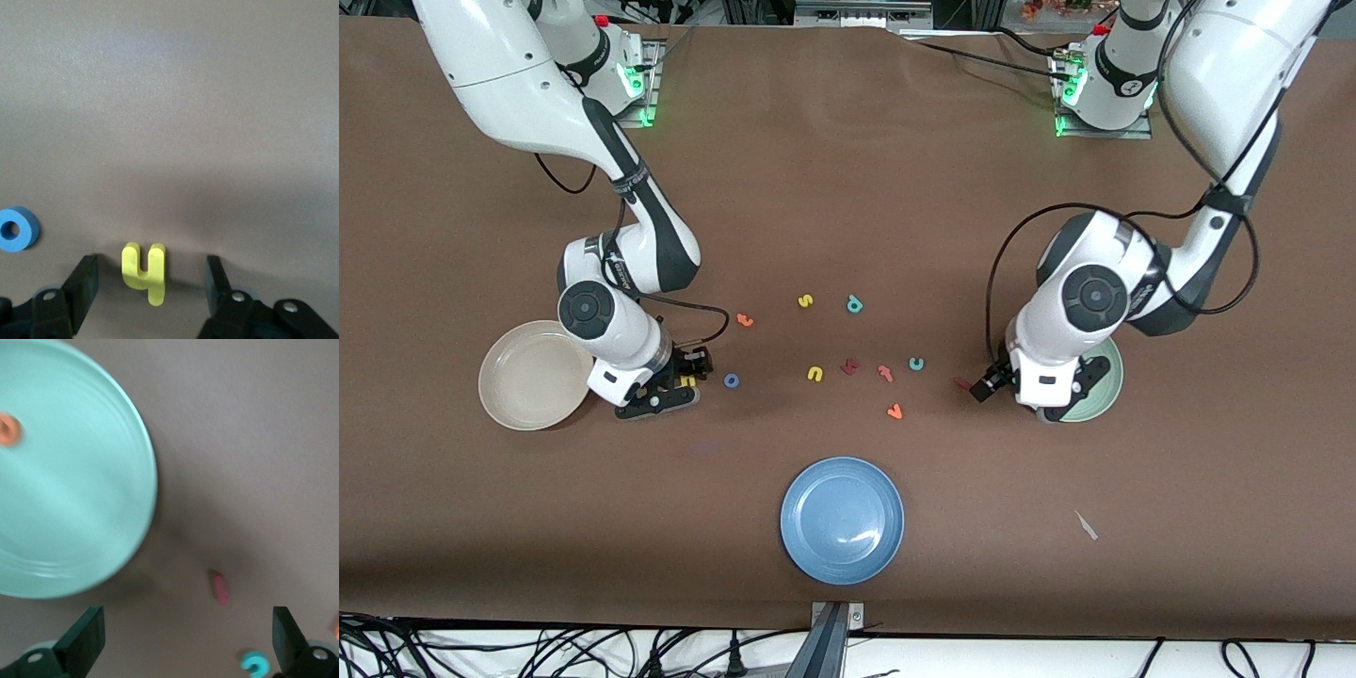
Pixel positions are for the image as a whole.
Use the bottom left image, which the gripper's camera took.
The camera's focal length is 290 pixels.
<question>State the lateral offset of the round mint-green plate @ (80,524) with respect to the gripper tips. Measure in millimetres. No need to be exact. Say it as you would aloud.</question>
<answer>left: ninety-six millimetres</answer>
<question>if the hand moves 30 millimetres straight ahead, does it still fall short of the round mint-green plate @ (80,524)
Return a boolean.</question>
<answer>true</answer>
<question>What vertical jog, in the gripper frame, puts the fingertips in line with the round mint-green plate @ (80,524), in millimetres? No need to be exact. Say it as you would aloud.</question>
<answer>up: thirty-nine millimetres</answer>
